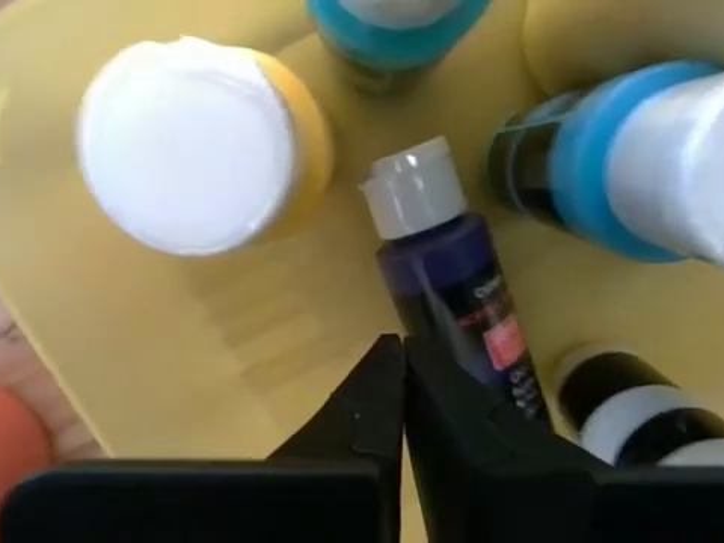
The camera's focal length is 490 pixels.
### Please tell me the depth of the point at (718, 83) as seen from the camera. Measure in mm. A rough figure will do. Number only.
64

### which of the point at (519, 177) and the point at (659, 195) does the camera see from farther away
point at (519, 177)

### How far into the scene is the point at (447, 423), counting from the camera? Measure in mm. A rough figure will do. Number only.
66

### Find the distance between the point at (718, 83) and the point at (53, 370). Measure in mm. A rough figure will do. Number only.
204

### As seen in the photo, which lies farther from the camera: the point at (53, 370) or the point at (406, 52)?
point at (53, 370)

### What's the range from the camera to the point at (460, 500)? Measure in mm. A rough figure will do. Number only.
62

